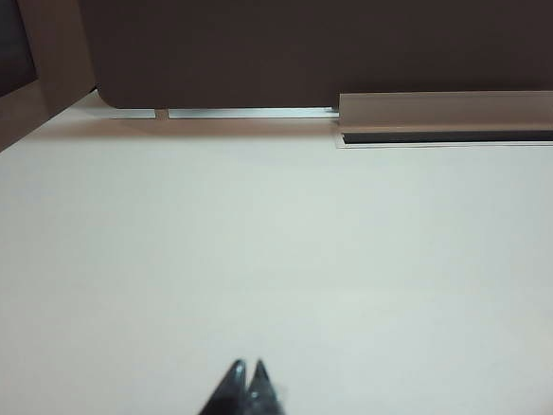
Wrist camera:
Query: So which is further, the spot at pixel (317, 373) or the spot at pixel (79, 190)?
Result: the spot at pixel (79, 190)
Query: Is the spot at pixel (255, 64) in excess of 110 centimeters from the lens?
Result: no
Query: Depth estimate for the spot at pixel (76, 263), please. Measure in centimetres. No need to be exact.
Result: ~40 centimeters
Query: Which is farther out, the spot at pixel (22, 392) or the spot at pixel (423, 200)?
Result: the spot at pixel (423, 200)
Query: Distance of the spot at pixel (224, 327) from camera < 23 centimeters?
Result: no
